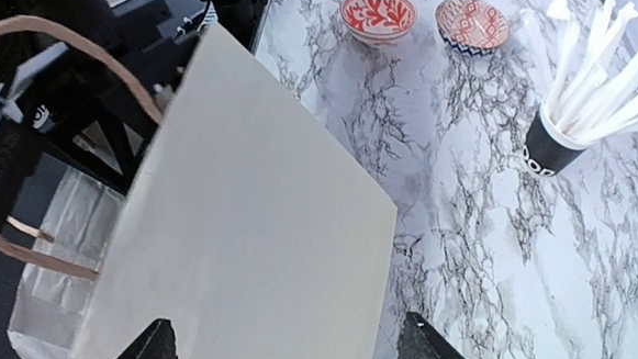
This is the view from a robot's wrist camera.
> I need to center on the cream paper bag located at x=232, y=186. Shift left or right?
left
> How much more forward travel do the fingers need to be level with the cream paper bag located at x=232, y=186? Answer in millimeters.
91
